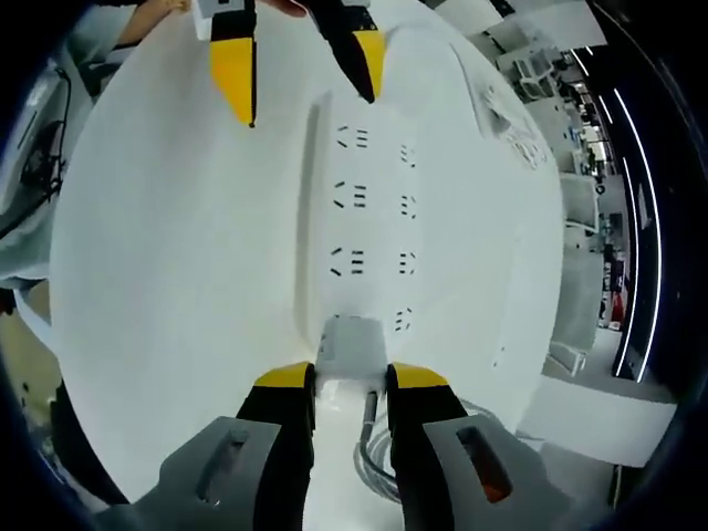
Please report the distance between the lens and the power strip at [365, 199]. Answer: 17.0 cm
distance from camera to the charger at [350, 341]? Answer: 12.7 cm
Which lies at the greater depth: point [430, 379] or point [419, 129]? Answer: Point [419, 129]
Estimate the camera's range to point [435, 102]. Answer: 24.0 cm
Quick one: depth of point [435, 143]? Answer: 23.8 cm
